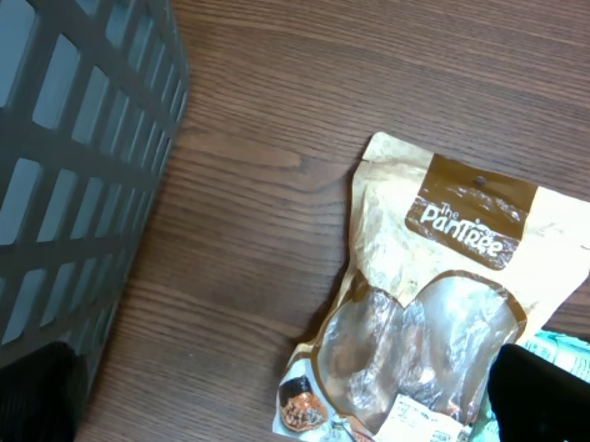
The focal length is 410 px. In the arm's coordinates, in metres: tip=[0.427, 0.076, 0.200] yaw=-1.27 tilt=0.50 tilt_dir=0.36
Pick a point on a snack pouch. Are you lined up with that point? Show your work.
Snack pouch: at (474, 245)
Going straight down, the gripper lands at: (281, 282)
Error right in the picture: about 0.124 m
Error up in the picture: about 0.029 m
Picture right, in the arm's axes = (cos(yaw), sin(yaw)) = (cos(-1.27), sin(-1.27)) = (0.296, -0.955)
Picture up, in the arm's axes = (-sin(yaw), cos(yaw)) = (0.955, 0.296)
Move = error right * picture right + error up * picture up = 0.124 * (0.296, -0.955) + 0.029 * (0.955, 0.296) = (0.064, -0.110) m
New position = tip + move = (0.427, 0.076) + (0.064, -0.110) = (0.491, -0.034) m
Distance to move = sqrt(0.064^2 + (-0.110)^2) = 0.127 m
Lined up (within 0.02 m)? 0.127 >= 0.02, so no
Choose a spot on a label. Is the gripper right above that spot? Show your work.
Label: at (470, 207)
Going straight down, the gripper lands at: (281, 282)
Error right in the picture: about 0.122 m
Error up in the picture: about 0.053 m
Picture right, in the arm's axes = (cos(yaw), sin(yaw)) = (cos(-1.27), sin(-1.27)) = (0.296, -0.955)
Picture up, in the arm's axes = (-sin(yaw), cos(yaw)) = (0.955, 0.296)
Move = error right * picture right + error up * picture up = 0.122 * (0.296, -0.955) + 0.053 * (0.955, 0.296) = (0.087, -0.101) m
New position = tip + move = (0.427, 0.076) + (0.087, -0.101) = (0.514, -0.025) m
Distance to move = sqrt(0.087^2 + (-0.101)^2) = 0.133 m
Lined up (within 0.02 m)? 0.133 >= 0.02, so no
